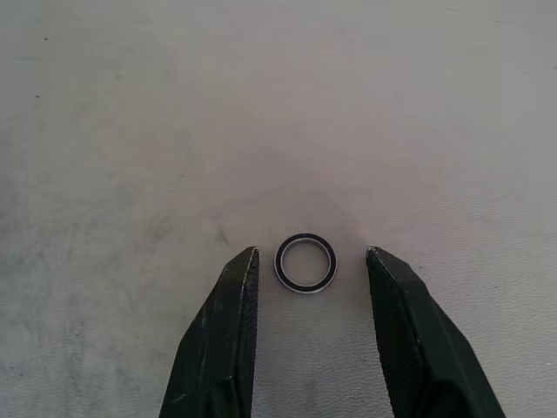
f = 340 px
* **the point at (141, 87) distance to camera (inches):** 5.6
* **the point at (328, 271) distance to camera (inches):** 4.2
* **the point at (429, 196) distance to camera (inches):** 4.6
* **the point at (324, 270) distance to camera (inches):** 4.2
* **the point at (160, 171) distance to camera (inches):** 4.9
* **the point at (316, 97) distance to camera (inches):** 5.3
